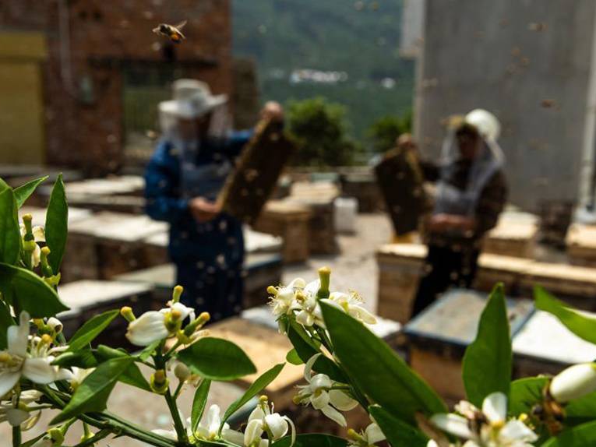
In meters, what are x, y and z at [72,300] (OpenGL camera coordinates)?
(-1.03, -0.35, -2.71)

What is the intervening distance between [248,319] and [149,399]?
0.73 m

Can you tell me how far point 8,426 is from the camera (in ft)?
5.81

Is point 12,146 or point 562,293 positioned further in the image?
point 12,146

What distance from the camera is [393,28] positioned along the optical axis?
2768 inches

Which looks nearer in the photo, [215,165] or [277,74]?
[215,165]

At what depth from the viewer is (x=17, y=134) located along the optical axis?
11.2 meters

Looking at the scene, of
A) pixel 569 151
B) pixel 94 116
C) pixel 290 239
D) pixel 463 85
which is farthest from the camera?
pixel 94 116

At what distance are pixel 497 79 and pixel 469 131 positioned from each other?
17.1 ft

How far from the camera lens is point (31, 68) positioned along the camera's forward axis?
10922 mm

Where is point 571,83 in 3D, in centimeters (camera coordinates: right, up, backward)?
(333, 171, -753)

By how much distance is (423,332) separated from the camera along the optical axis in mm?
2509

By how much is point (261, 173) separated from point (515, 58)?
5.82 meters

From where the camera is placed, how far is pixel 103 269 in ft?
14.7

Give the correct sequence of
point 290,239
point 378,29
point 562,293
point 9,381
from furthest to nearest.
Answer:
point 378,29 → point 290,239 → point 562,293 → point 9,381

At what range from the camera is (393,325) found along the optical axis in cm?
259

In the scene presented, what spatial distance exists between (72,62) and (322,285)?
11.6 metres

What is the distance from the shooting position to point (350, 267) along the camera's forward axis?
6.38 meters

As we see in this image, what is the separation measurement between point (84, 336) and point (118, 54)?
11.5 m

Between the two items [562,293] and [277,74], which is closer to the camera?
[562,293]

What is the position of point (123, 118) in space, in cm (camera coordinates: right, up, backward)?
(-329, 198, -1131)

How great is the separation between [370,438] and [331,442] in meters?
0.03

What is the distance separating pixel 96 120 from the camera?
11039 mm
